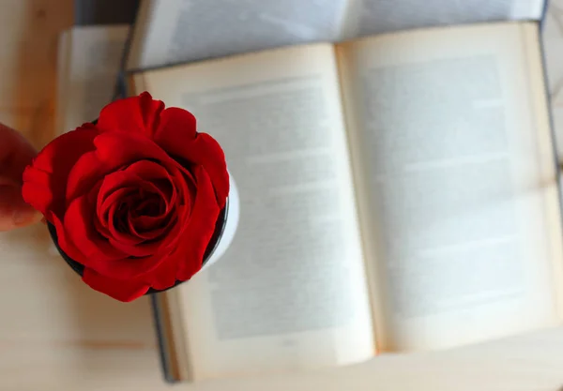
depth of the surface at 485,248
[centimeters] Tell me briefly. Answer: Estimated at 47.6 centimeters.
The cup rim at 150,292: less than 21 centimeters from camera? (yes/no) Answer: no
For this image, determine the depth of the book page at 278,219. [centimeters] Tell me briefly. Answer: The book page at 278,219 sits about 46.4 centimeters away.
